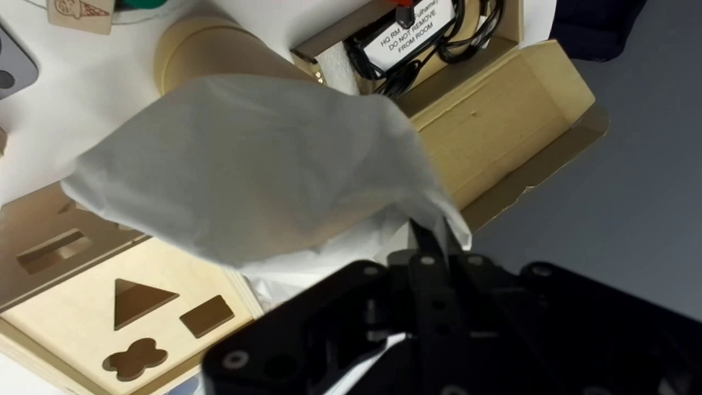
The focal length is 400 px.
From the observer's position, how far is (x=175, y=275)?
29.0 cm

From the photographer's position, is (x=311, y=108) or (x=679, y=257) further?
(x=679, y=257)

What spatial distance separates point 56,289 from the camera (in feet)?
0.823

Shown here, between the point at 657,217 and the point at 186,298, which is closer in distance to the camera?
the point at 186,298

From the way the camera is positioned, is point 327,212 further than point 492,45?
No

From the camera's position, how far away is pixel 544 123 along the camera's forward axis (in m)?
0.477

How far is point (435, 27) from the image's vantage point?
0.406 metres

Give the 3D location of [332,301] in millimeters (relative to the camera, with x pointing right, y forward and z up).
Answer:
(-6, 105, -27)

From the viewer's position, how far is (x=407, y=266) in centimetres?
12.7

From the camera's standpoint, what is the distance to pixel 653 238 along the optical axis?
44.96 inches

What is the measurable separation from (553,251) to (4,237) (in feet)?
4.444

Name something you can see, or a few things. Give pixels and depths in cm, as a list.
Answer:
- white napkin (257, 159): 17.7 cm

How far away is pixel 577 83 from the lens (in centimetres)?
46.4

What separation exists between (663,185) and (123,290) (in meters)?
1.351

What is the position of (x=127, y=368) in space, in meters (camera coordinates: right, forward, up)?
(-0.177, 0.315, -0.132)

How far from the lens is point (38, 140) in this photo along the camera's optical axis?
314 mm

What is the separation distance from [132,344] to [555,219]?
129.5 centimetres

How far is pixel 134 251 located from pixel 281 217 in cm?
15.2
